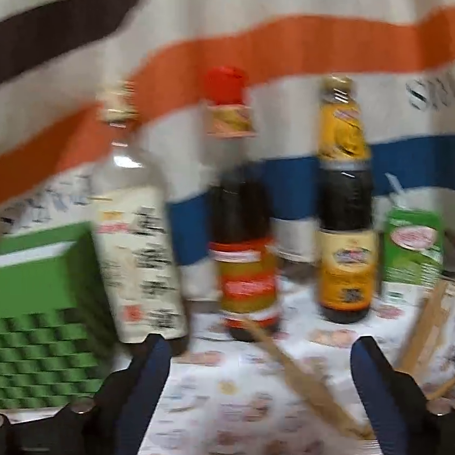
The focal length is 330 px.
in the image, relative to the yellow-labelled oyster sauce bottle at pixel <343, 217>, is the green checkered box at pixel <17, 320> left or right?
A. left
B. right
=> A
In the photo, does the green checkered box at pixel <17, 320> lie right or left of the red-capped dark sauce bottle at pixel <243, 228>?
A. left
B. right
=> A
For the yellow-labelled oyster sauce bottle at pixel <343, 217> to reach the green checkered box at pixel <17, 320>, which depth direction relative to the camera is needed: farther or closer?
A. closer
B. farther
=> A
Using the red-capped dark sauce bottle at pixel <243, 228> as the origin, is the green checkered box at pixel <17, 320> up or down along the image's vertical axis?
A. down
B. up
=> A
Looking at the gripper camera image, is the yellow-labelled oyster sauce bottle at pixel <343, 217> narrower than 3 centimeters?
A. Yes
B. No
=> B
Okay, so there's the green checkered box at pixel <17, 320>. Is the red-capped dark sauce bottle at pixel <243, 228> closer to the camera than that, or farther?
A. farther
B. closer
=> A
